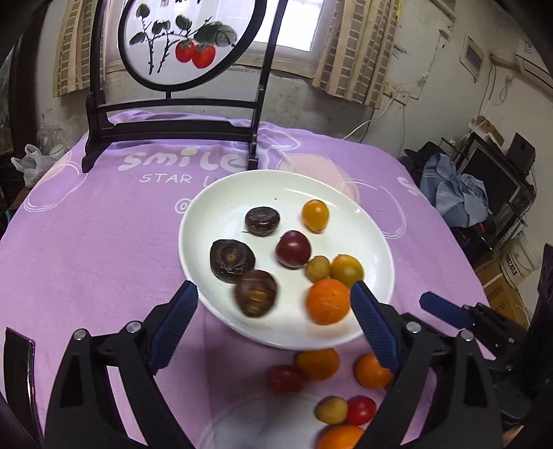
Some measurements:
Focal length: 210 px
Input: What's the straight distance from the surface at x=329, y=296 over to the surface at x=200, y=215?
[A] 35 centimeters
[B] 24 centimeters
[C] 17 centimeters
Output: [C] 17 centimeters
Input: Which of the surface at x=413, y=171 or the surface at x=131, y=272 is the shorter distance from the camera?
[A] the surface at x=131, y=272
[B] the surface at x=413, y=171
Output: [A] the surface at x=131, y=272
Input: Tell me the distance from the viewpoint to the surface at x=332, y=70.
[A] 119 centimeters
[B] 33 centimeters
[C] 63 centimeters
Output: [C] 63 centimeters
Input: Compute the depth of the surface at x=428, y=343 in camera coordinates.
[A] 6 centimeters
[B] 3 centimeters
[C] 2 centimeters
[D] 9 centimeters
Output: [A] 6 centimeters
